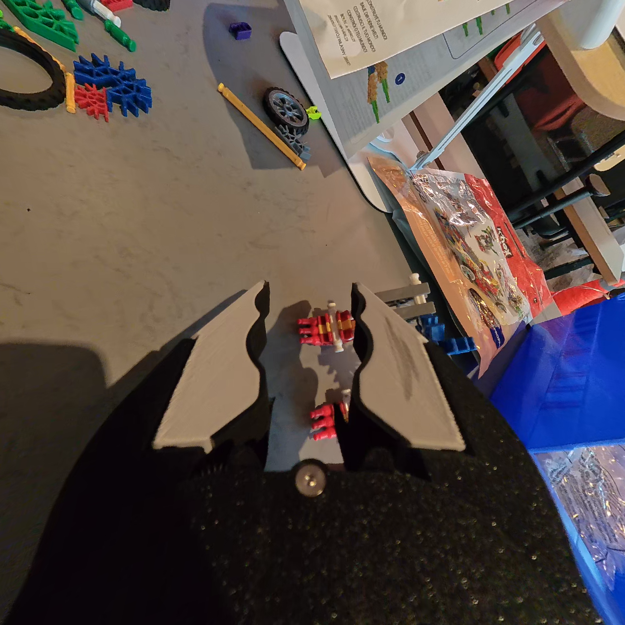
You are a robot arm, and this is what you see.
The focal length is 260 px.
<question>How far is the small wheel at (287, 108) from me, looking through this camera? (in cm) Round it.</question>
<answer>~24 centimeters.</answer>
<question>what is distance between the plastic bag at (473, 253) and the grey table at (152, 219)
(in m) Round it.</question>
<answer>~0.36 meters.</answer>
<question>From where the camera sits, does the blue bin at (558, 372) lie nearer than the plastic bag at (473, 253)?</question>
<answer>Yes.</answer>
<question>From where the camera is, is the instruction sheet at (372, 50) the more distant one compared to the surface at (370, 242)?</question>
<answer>No.</answer>
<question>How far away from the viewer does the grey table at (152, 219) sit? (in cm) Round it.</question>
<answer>~15 centimeters.</answer>
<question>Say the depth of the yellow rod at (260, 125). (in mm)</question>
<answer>~214 millimeters.</answer>
